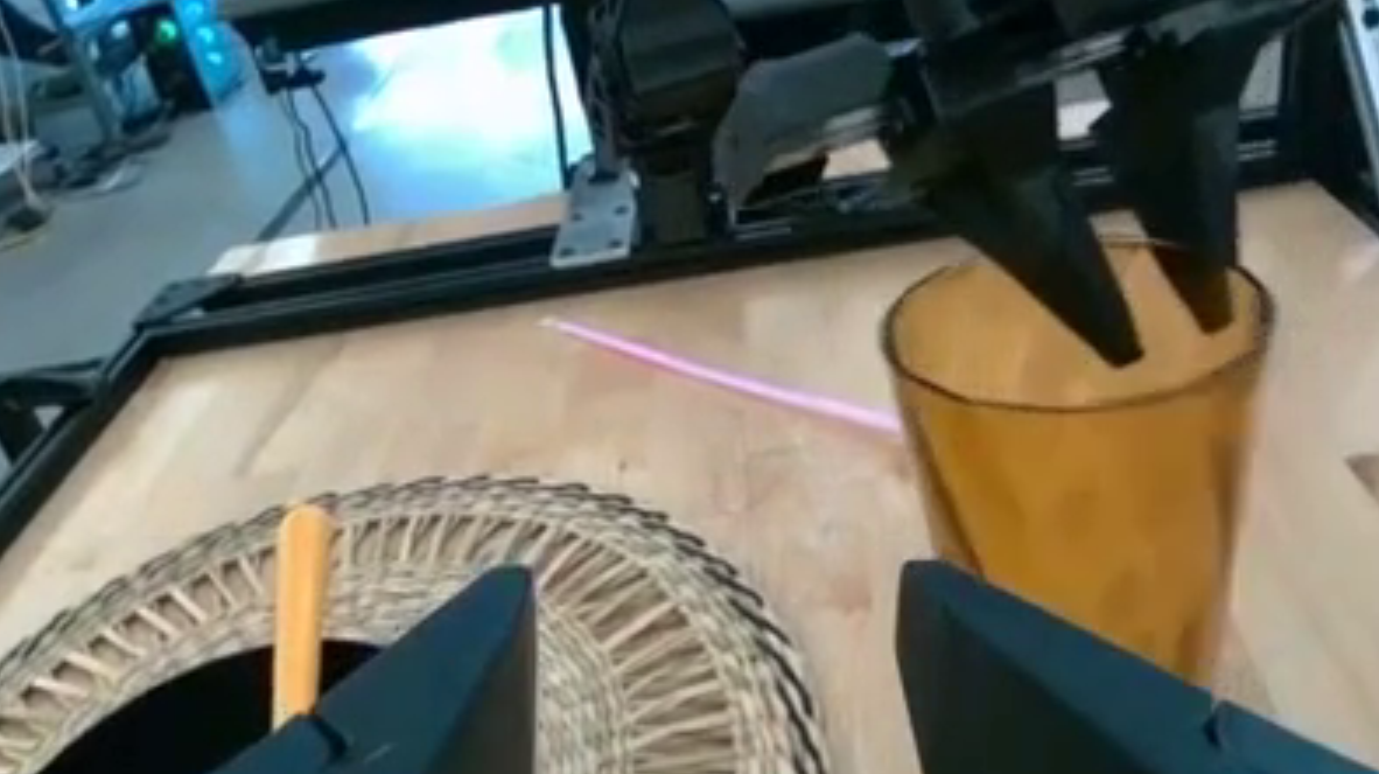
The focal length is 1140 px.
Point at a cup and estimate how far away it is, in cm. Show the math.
Pixel: (1079, 457)
Opposite edges: (900, 417), (1245, 474)
Span in the image = √((1245 - 900)² + (474 - 417)²) = 350 px
Real span ≈ 8.2 cm
Depth = focal length · real span / span in the image = 1140 · 8.2 / 350 = 26.7 cm
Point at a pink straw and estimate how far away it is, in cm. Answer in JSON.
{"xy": [621, 344], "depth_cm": 64.6}
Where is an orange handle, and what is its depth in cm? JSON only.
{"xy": [302, 537], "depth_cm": 38.9}
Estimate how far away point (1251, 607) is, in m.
0.390
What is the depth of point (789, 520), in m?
0.484
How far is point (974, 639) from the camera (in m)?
0.088
